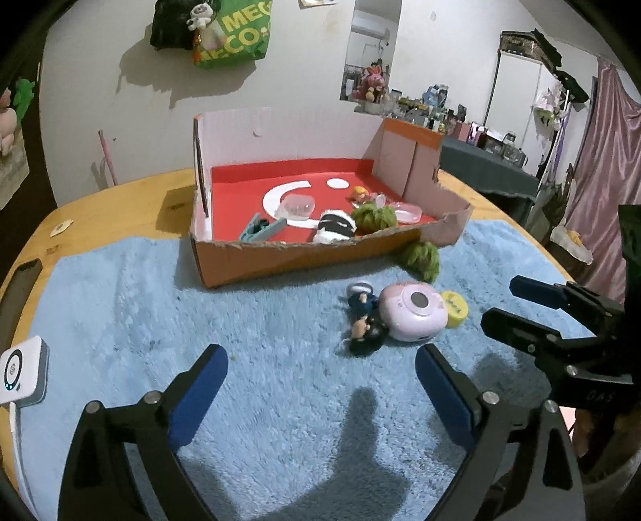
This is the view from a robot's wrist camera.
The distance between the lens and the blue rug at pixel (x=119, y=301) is 5.8 inches.
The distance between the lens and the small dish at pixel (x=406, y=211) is 10.9 inches.
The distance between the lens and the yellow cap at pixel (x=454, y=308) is 6.6 inches.
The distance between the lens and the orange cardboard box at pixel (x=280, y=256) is 6.2 inches.
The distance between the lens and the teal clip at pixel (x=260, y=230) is 8.1 inches.
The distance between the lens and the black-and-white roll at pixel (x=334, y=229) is 7.5 inches.
